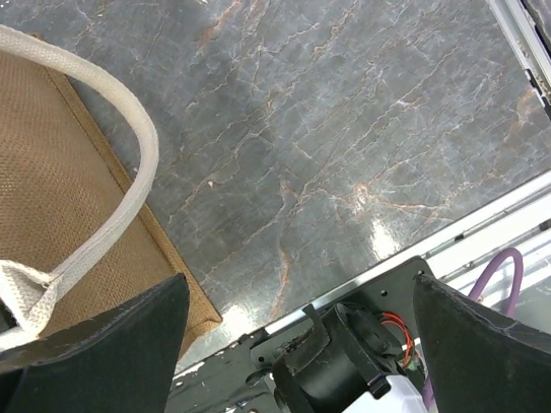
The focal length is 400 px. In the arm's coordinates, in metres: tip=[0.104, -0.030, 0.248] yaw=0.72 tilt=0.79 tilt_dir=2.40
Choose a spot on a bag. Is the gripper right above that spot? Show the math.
Bag: at (51, 194)
Going straight down, the gripper lands at: (327, 237)
Gap right in the image ~ -0.166 m
Gap up in the image ~ 0.039 m
Image right, in the arm's axes = (cos(yaw), sin(yaw)) = (cos(0.72), sin(0.72)) = (0.752, 0.659)
Image up, in the arm's axes = (-sin(yaw), cos(yaw)) = (-0.659, 0.752)
Move = gap right * image right + gap up * image up = -0.166 * (0.752, 0.659) + 0.039 * (-0.659, 0.752) = (-0.151, -0.080) m
New position = tip + move = (0.104, -0.030) + (-0.151, -0.080) = (-0.047, -0.110) m
Length of the move = sqrt((-0.151)**2 + (-0.080)**2) = 0.171 m
Lined up (within 0.02 m)? 0.171 >= 0.02, so no
